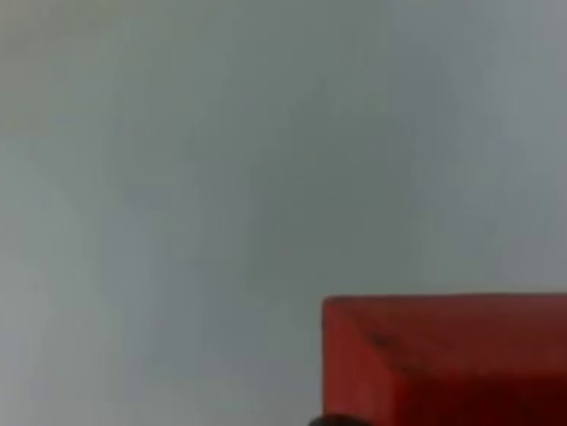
Roughly how far is the spot at pixel <38, 344> from the red block near <512, 407> in the actual scene?
1) 1.5 inches 2) 3.1 inches 3) 6.6 inches 4) 0.7 inches
=> 3)
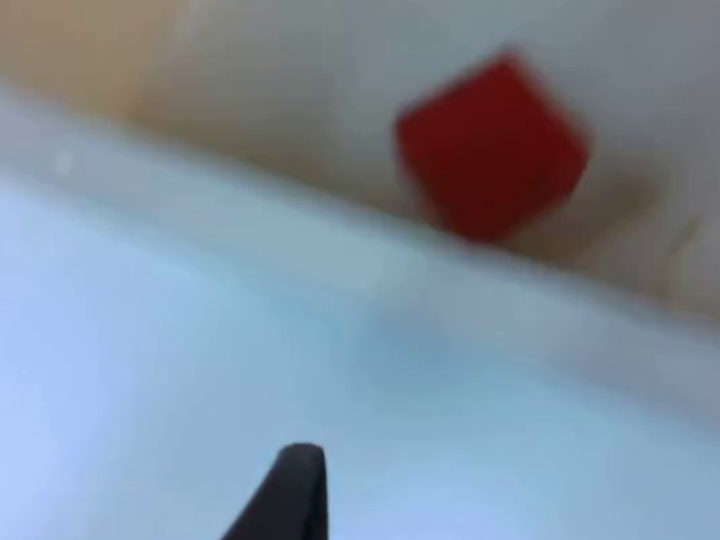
Roughly how far is the spot at pixel <350, 24> from the red block near <491, 149> in the actual scene?
1) 2.1 inches 2) 3.9 inches
=> 2)
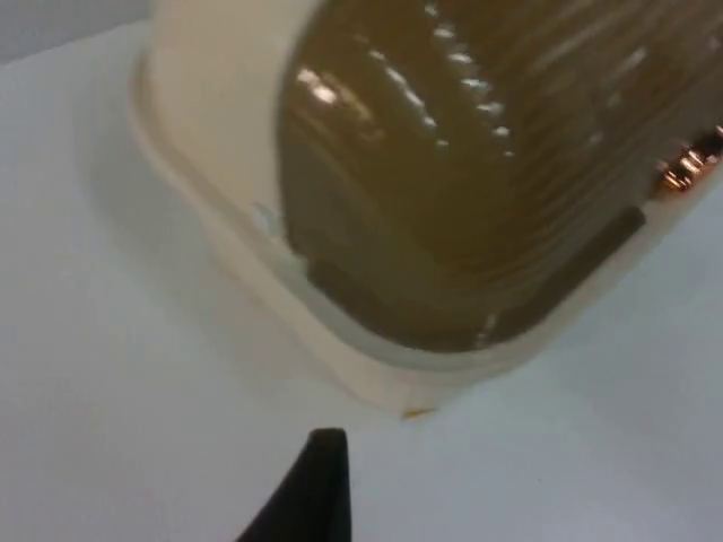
Roughly how far is the copper handle near <693, 164> from the spot at pixel <445, 352> in the actual scene?
1) 10.3 inches 2) 3.7 inches 3) 6.2 inches 4) 2.2 inches
=> 3)
